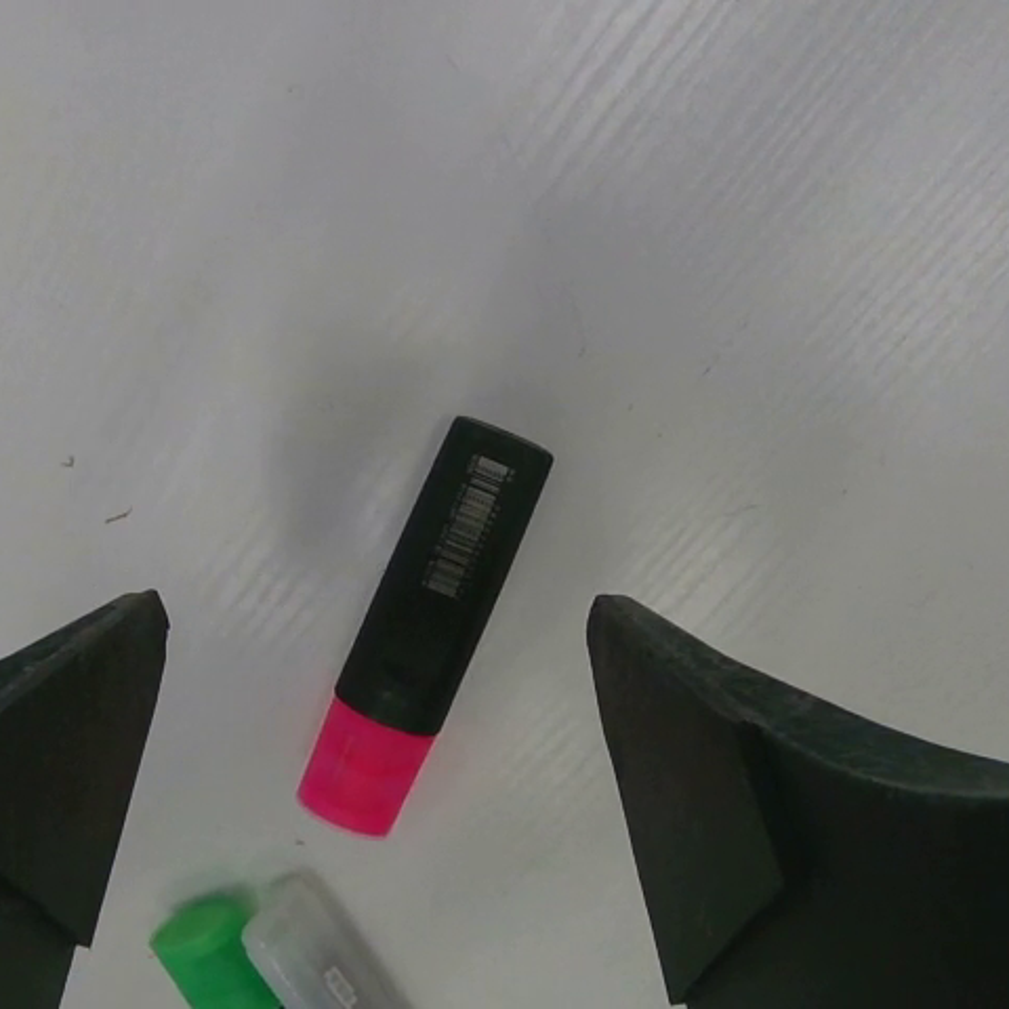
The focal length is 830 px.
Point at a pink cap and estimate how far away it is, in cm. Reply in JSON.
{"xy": [362, 772], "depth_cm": 19.7}
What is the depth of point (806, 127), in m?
0.17
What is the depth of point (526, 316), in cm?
18.1
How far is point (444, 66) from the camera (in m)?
0.17
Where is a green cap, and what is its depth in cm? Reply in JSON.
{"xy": [198, 946], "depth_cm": 21.7}
